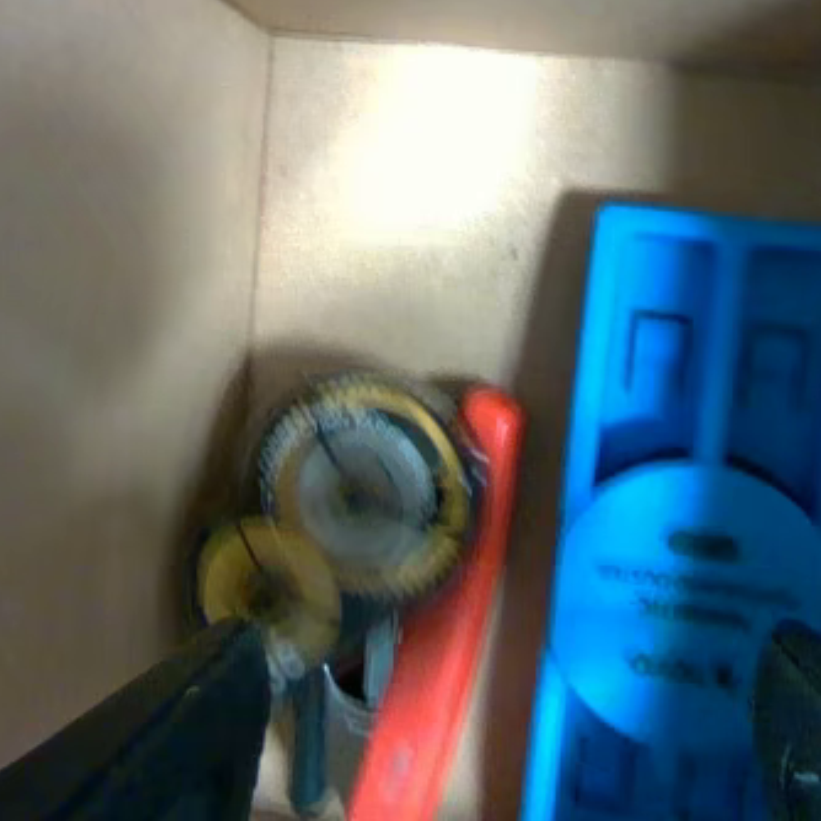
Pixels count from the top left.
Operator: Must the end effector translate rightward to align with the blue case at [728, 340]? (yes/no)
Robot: yes
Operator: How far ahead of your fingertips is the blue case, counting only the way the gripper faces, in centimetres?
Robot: 6.3
